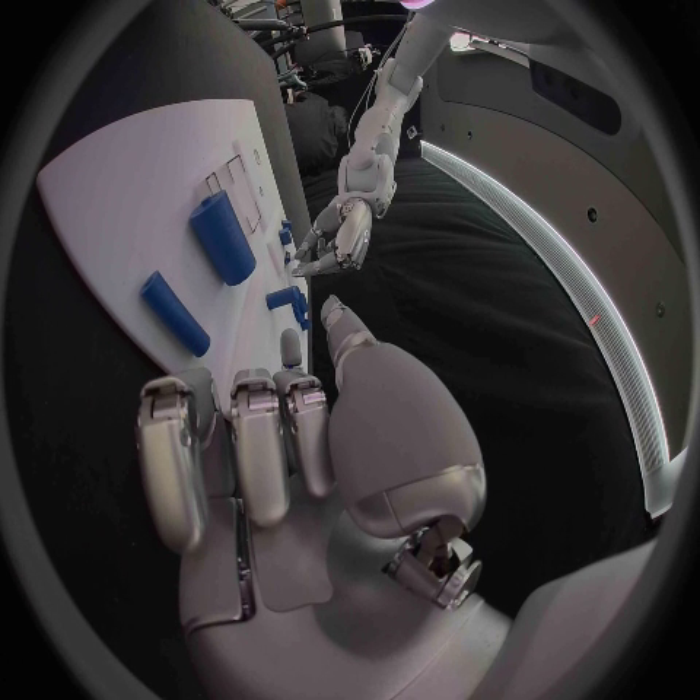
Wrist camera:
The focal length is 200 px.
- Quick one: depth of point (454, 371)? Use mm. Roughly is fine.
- 674mm
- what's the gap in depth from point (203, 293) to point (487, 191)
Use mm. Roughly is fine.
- 1189mm
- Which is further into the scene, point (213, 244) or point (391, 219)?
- Point (391, 219)
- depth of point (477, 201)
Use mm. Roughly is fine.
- 1313mm
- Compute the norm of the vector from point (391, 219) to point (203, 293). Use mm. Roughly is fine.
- 1309mm
